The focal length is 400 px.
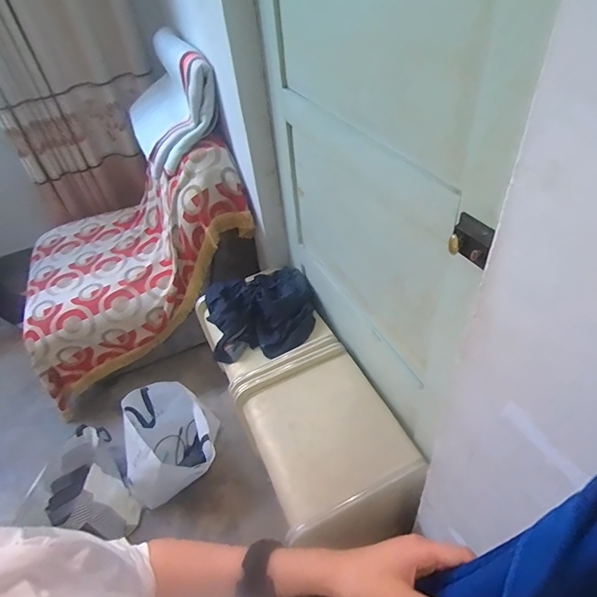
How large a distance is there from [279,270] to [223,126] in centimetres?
57.0

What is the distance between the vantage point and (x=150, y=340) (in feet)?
5.523

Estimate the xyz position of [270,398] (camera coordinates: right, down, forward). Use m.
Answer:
(-0.084, 0.299, 1.191)

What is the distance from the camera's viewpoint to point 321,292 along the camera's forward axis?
1391 mm

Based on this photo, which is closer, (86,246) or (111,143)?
(86,246)

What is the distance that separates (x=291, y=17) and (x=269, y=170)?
50.7 cm

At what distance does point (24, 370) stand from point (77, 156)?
3.291ft

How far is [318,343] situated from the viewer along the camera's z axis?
1.307 metres

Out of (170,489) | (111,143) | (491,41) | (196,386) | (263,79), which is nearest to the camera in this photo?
(491,41)

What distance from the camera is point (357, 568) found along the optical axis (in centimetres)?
33.8

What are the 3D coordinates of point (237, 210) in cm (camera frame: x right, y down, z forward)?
(-23.5, -34.0, 153.6)

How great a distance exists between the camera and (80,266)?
1734 mm

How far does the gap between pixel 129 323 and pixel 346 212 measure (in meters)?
0.999

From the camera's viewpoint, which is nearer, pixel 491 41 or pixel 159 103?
pixel 491 41

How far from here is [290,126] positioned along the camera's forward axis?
116.5 cm

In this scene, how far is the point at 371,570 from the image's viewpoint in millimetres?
334

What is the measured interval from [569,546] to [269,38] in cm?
113.2

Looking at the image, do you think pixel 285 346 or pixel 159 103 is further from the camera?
pixel 159 103

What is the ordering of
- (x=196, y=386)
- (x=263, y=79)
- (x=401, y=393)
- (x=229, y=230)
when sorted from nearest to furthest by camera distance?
(x=401, y=393) → (x=263, y=79) → (x=229, y=230) → (x=196, y=386)

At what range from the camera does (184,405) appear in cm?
158.5

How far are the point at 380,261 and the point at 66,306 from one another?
4.019ft

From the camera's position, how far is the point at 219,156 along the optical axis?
146.8 centimetres

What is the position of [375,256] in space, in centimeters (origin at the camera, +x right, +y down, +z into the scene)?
(20.2, -11.1, 105.0)
